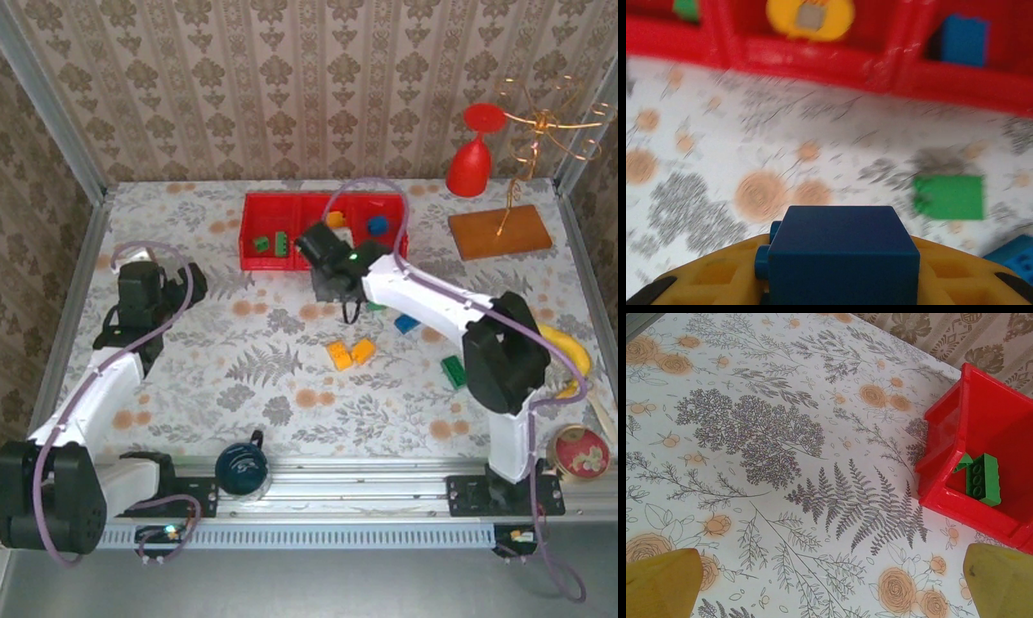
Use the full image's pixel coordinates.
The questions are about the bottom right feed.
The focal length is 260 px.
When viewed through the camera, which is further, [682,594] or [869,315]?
[869,315]

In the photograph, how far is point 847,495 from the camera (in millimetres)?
278

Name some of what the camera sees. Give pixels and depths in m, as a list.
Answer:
- flowery table (745, 435): 0.273 m

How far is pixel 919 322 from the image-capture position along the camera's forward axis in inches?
16.70

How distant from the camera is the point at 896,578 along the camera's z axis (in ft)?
0.83

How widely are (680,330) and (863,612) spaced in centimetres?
36.5

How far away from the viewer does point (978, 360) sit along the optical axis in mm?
446

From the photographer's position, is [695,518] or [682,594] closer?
[682,594]

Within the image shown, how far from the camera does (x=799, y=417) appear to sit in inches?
11.96

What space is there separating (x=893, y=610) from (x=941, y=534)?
0.330ft

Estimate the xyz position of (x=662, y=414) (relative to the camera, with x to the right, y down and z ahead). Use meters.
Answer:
(-0.165, -0.051, 0.256)

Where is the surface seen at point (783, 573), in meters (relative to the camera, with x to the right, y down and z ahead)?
(-0.040, 0.093, 0.226)

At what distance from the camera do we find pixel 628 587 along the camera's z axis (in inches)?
2.62

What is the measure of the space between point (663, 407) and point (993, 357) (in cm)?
48.9

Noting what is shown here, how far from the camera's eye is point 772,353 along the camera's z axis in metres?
0.34

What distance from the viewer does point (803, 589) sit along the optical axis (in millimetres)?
225

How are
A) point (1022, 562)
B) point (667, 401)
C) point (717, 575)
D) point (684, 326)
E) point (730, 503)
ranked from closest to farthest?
point (1022, 562), point (717, 575), point (730, 503), point (667, 401), point (684, 326)

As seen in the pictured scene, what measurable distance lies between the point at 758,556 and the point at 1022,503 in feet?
0.92
